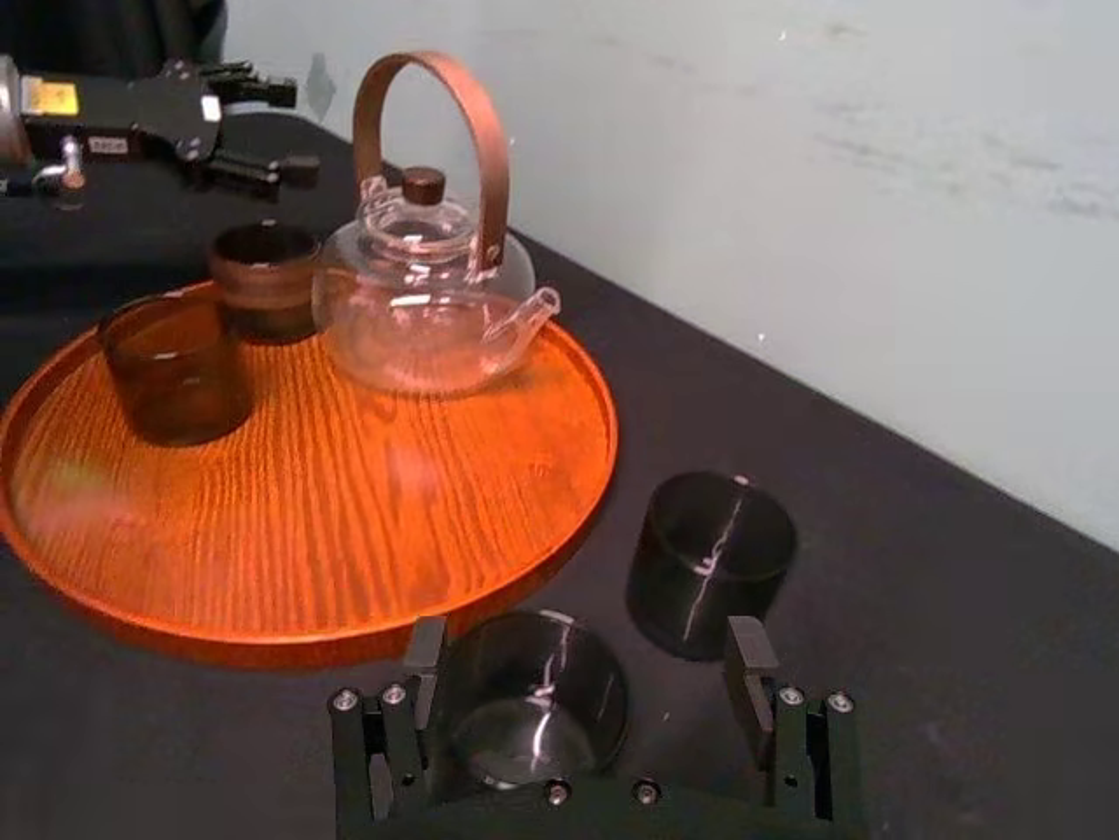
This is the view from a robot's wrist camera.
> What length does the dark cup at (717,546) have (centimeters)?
About 8.4 centimeters.
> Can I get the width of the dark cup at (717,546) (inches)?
About 2.3 inches.
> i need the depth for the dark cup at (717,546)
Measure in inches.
About 13.4 inches.
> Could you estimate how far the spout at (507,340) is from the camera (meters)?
About 0.404 meters.
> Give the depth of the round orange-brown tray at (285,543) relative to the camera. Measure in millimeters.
About 326 millimeters.
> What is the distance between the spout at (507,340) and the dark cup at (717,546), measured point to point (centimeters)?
About 16.7 centimeters.
